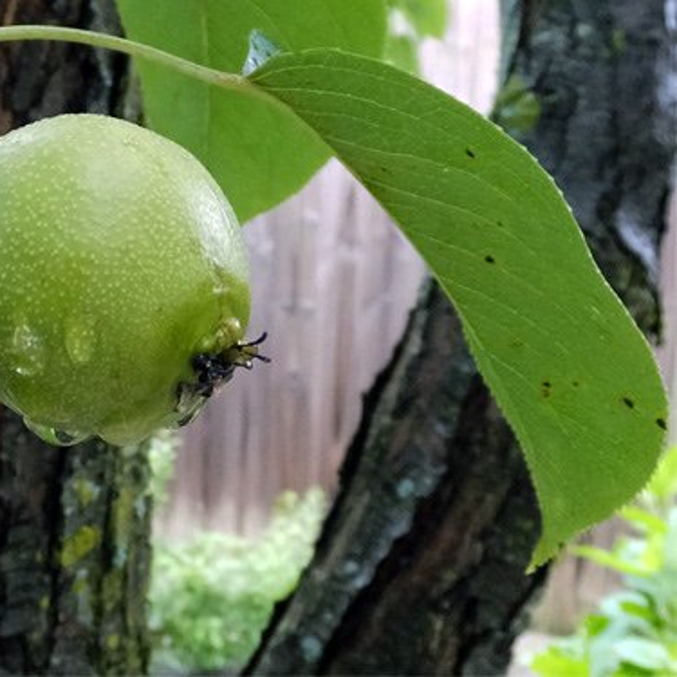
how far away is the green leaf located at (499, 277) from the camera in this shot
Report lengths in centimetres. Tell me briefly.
21.2 cm, roughly.
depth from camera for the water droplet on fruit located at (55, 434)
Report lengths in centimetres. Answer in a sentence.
It's about 20.2 cm away.
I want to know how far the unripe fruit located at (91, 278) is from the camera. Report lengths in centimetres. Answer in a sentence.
It's roughly 17.9 cm from the lens.
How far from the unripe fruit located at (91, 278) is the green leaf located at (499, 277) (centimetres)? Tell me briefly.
Looks like 6.1 cm.
